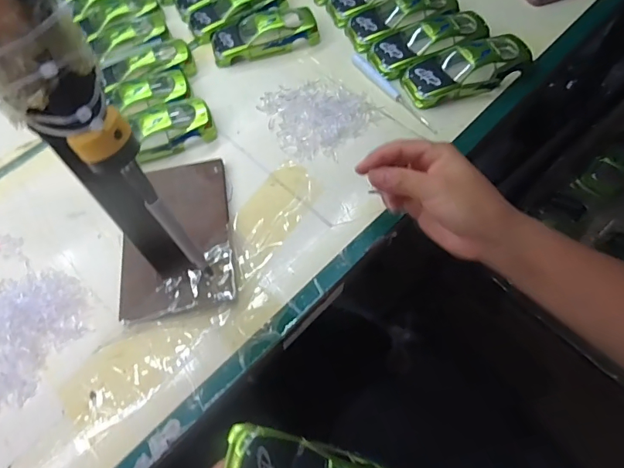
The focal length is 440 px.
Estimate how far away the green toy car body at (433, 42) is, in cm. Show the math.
Edges: (373, 66), (480, 16)
True span ≈ 13.1 cm
Span in pixels = √((480 - 373)² + (66 - 16)²) = 118 px
Distance = focal length · true span / span in pixels = 440 · 13.1 / 118 = 48.8 cm
